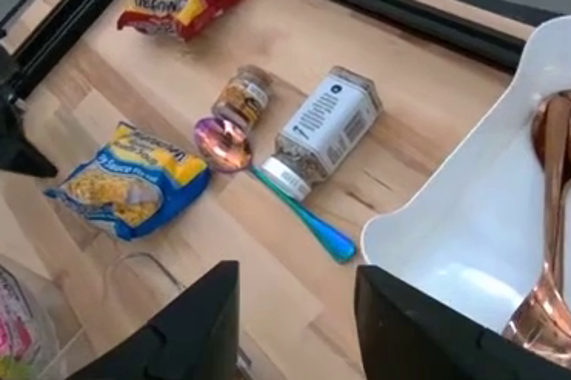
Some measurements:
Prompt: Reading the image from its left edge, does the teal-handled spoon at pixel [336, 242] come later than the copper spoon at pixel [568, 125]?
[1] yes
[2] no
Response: 2

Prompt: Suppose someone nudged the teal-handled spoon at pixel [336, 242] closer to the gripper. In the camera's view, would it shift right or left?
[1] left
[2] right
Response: 1

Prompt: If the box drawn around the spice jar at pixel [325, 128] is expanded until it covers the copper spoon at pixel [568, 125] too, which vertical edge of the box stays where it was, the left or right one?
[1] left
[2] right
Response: 1

